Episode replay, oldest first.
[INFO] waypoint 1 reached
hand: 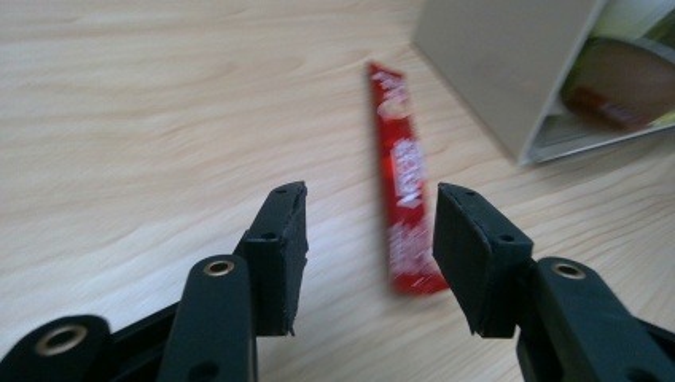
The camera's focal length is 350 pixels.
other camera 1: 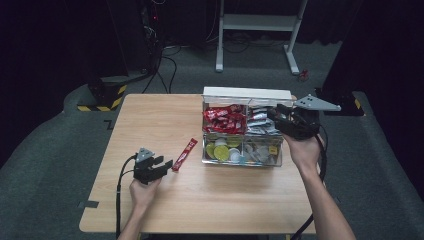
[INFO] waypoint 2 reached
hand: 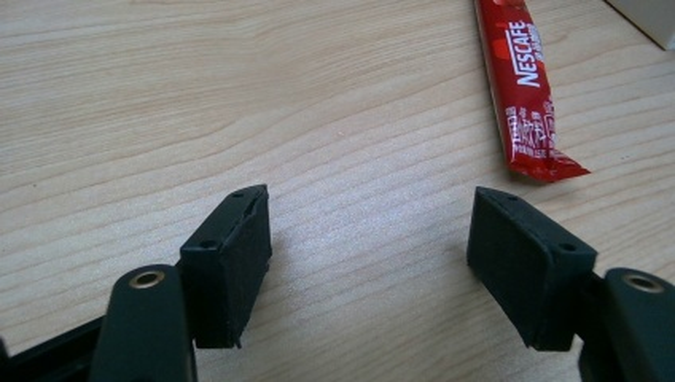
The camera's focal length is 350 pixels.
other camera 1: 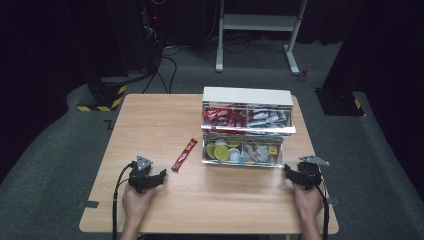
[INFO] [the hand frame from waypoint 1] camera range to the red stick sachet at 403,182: 0.154 m.
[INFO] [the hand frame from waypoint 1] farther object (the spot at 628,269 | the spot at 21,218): The spot at 628,269.
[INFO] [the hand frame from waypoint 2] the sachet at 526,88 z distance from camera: 0.127 m.
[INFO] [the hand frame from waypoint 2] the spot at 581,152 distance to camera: 0.129 m.
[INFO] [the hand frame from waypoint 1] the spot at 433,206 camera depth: 0.167 m.
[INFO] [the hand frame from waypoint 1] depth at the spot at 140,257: 0.127 m.
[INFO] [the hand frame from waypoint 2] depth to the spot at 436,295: 0.103 m.
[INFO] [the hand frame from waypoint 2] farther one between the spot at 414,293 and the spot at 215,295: The spot at 414,293.
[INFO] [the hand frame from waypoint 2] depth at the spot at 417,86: 0.145 m.
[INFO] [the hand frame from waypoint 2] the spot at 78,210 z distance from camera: 0.115 m.
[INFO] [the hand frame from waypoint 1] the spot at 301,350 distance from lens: 0.119 m.
